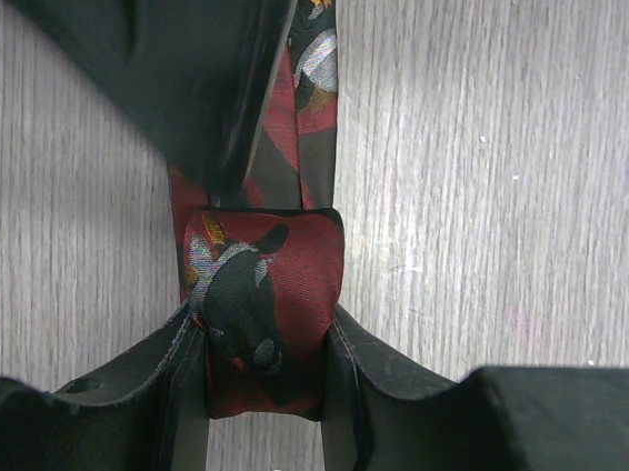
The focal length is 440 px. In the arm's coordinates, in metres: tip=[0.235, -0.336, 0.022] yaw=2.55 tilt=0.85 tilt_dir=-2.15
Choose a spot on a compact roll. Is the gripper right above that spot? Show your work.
Compact roll: pixel (265, 302)
Going straight down, the gripper lands at: (264, 303)
Error right in the picture ≈ 0.001 m
Error up in the picture ≈ 0.006 m
Picture right, in the arm's axes = (cos(yaw), sin(yaw)) = (cos(2.55), sin(2.55)) = (-0.830, 0.558)
Picture up, in the arm's axes = (-sin(yaw), cos(yaw)) = (-0.558, -0.830)
Move = error right * picture right + error up * picture up = 0.001 * (-0.830, 0.558) + 0.006 * (-0.558, -0.830) = (-0.004, -0.004) m
Target = tip + move = (0.235, -0.336) + (-0.004, -0.004) = (0.231, -0.340) m
Length of the move = sqrt((-0.004)^2 + (-0.004)^2) = 0.006 m
Lined up (within 0.02 m)? 0.006 < 0.02, so yes
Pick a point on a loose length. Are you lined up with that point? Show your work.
Loose length: pixel (312, 70)
Going straight down, the gripper lands at: (264, 303)
Error right in the picture ≈ 0.016 m
Error up in the picture ≈ 0.080 m
Picture right, in the arm's axes = (cos(yaw), sin(yaw)) = (cos(2.55), sin(2.55)) = (-0.830, 0.558)
Picture up, in the arm's axes = (-sin(yaw), cos(yaw)) = (-0.558, -0.830)
Move = error right * picture right + error up * picture up = 0.016 * (-0.830, 0.558) + 0.080 * (-0.558, -0.830) = (-0.058, -0.057) m
Target = tip + move = (0.235, -0.336) + (-0.058, -0.057) = (0.177, -0.393) m
Length of the move = sqrt((-0.058)^2 + (-0.057)^2) = 0.081 m
Lined up (within 0.02 m)? 0.081 >= 0.02, so no
